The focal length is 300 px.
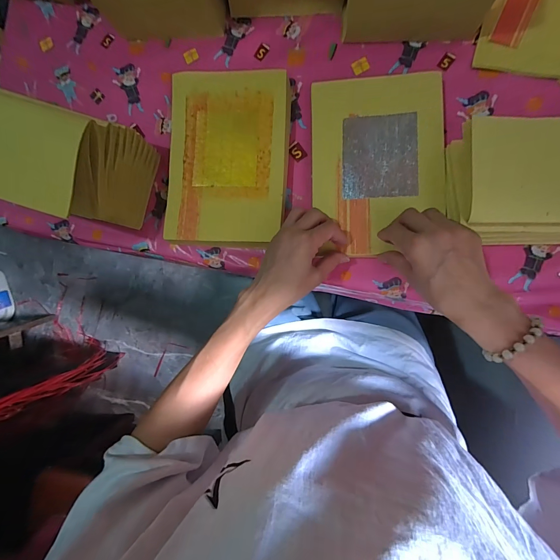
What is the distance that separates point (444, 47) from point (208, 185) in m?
0.36

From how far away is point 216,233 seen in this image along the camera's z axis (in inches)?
15.86

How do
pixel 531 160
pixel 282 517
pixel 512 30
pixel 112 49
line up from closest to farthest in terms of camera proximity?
pixel 282 517 → pixel 531 160 → pixel 512 30 → pixel 112 49

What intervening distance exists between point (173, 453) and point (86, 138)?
0.35m

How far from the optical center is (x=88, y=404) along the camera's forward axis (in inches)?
49.63

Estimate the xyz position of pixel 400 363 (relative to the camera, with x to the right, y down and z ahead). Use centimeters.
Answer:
(20.2, 14.0, 51.0)

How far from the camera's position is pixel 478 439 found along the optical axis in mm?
736

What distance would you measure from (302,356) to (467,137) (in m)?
0.39

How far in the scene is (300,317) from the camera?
59.4cm

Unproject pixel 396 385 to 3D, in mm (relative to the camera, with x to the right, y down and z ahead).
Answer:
(167, 151, 436)

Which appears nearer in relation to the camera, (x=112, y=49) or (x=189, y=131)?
(x=189, y=131)

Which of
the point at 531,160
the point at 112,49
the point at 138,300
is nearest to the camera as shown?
the point at 531,160

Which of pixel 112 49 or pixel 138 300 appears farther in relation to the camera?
pixel 138 300

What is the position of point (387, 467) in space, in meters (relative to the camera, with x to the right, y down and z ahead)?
(0.088, 0.153, 0.248)

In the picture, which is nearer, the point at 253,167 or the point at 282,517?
the point at 282,517

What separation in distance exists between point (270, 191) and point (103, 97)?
1.002ft

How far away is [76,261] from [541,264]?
56.69 inches

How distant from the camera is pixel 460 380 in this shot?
781 millimetres

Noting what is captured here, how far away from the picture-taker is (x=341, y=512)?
0.20 m

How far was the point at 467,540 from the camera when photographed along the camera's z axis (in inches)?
7.16

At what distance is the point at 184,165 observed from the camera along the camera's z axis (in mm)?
418

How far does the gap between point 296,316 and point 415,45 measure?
17.67 inches

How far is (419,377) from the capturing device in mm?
500
